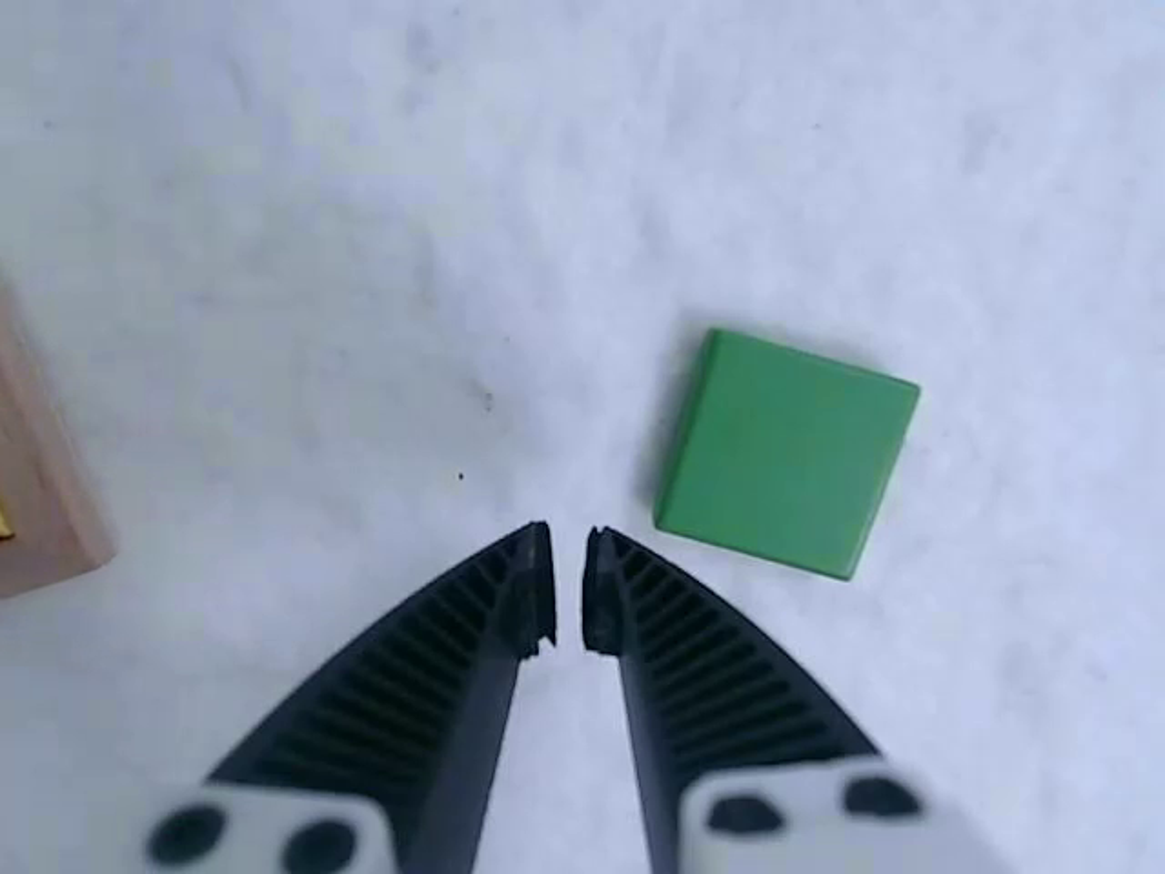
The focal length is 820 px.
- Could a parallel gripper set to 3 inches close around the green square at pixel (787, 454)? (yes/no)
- yes
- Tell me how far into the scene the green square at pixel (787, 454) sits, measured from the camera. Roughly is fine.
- 5 inches
